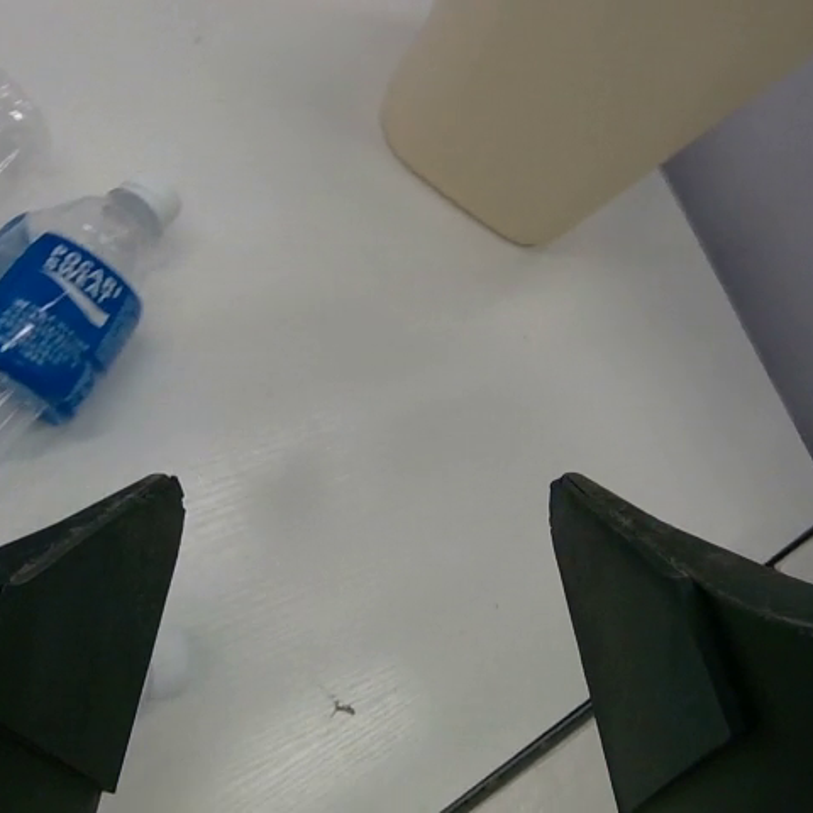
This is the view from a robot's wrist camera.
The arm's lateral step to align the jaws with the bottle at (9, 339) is 5.7 inches to the left.
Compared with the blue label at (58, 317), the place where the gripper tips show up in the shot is lower.
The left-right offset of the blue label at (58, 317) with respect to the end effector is 5.2 inches to the left.
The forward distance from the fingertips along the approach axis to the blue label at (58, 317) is 4.9 inches.
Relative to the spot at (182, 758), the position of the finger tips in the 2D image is higher.
